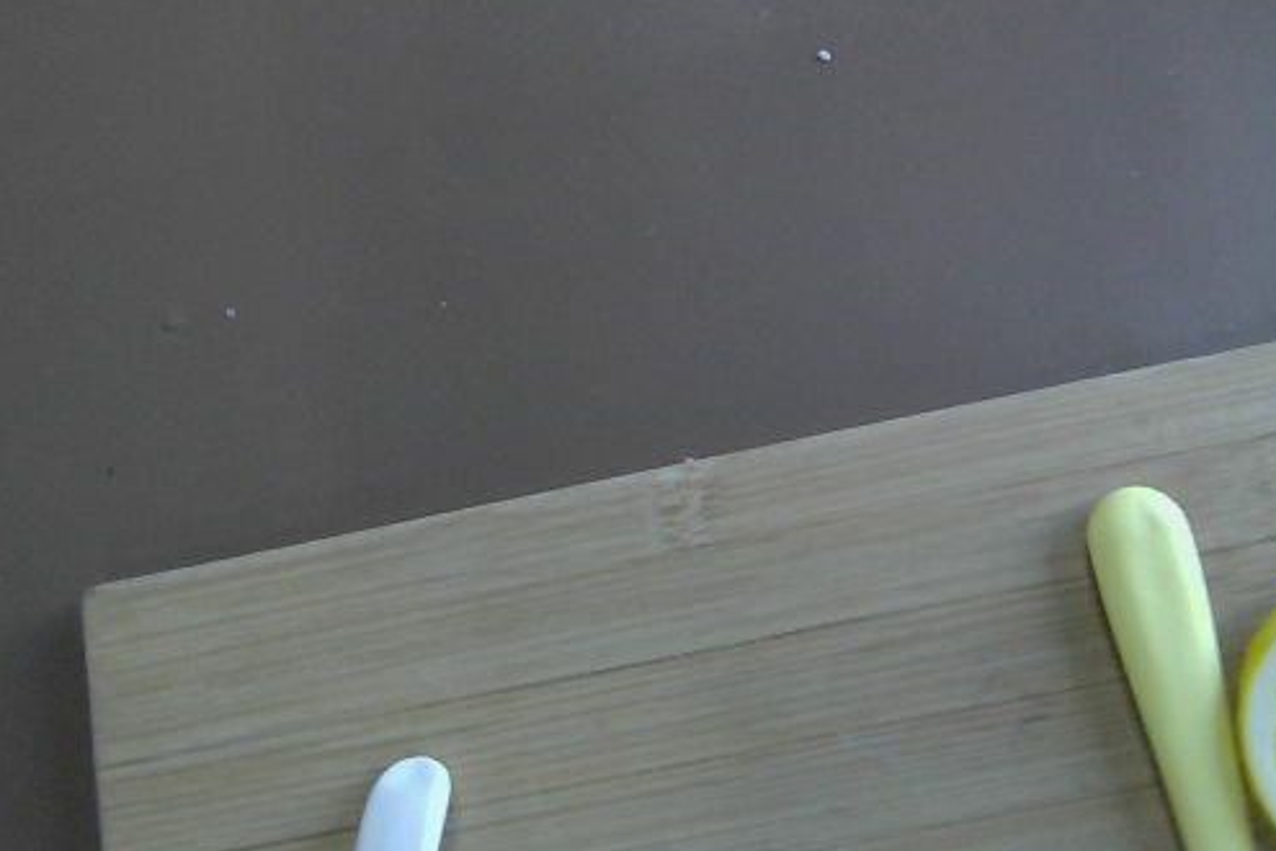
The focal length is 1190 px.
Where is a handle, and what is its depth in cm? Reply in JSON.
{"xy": [1143, 553], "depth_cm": 25.3}
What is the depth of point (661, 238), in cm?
30.3
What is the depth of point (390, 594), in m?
0.273
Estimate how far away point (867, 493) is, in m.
0.270
